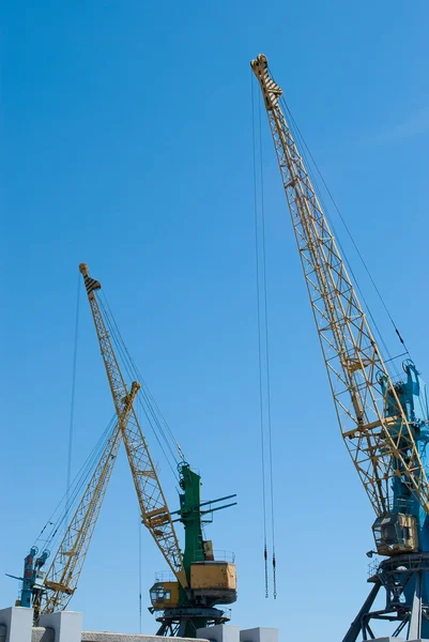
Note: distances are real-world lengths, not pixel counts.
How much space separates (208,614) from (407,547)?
20087mm

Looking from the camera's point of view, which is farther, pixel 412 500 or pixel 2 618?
pixel 412 500

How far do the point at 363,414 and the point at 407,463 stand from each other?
4557 millimetres

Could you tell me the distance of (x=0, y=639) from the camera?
24.7m

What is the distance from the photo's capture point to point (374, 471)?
62.3 m

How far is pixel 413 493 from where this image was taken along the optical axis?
61656mm

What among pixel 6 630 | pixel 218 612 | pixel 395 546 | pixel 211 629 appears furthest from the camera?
pixel 218 612

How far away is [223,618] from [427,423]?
24.4 metres

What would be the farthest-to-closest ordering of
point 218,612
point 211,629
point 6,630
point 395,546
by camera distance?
point 218,612 → point 395,546 → point 211,629 → point 6,630

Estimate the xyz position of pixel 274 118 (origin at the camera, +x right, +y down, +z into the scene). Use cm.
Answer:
(473, -1600, 6944)

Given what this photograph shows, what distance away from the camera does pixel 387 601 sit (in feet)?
201

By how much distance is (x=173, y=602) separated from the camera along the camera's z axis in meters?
73.9

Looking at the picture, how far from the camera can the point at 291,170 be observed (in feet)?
225

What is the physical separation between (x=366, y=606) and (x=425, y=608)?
5219 mm

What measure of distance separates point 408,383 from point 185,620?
26.9 metres

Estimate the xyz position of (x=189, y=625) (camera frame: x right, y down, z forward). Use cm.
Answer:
(-201, 2487, 7188)

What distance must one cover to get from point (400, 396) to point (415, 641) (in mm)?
34435

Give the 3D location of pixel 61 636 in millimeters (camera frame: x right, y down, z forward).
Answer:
(-4427, 9117, 25453)

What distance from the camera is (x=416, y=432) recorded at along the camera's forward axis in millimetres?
63000

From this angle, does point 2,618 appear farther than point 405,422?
No

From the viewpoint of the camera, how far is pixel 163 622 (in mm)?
73875

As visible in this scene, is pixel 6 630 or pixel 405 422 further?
pixel 405 422

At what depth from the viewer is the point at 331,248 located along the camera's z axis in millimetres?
66625
